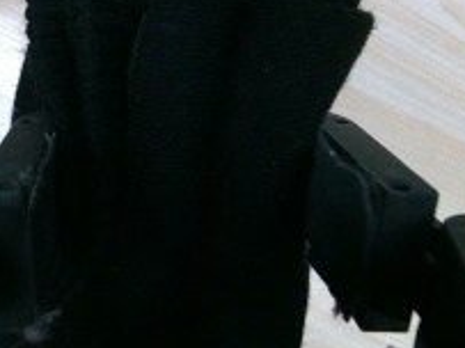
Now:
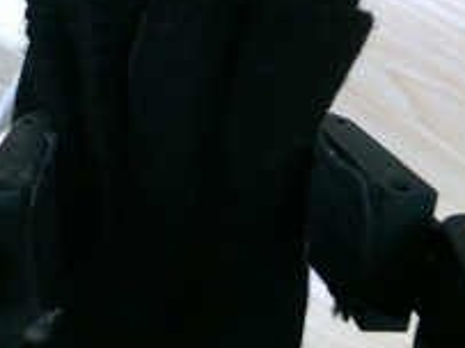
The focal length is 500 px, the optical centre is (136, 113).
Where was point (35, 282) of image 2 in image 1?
on the gripper
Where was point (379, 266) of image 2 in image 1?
on the gripper
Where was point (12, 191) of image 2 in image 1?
on the gripper
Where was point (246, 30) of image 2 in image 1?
on the gripper
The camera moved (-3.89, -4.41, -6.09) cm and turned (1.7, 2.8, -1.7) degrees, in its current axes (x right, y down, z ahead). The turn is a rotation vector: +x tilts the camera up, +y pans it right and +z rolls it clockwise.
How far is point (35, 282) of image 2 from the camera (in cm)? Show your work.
Match in image 1: it moves with the camera, so can't triangulate
Depth by eye ≈ 7.5 cm
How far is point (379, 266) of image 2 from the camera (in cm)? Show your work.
Match in image 1: it moves with the camera, so can't triangulate
Depth by eye ≈ 7.3 cm
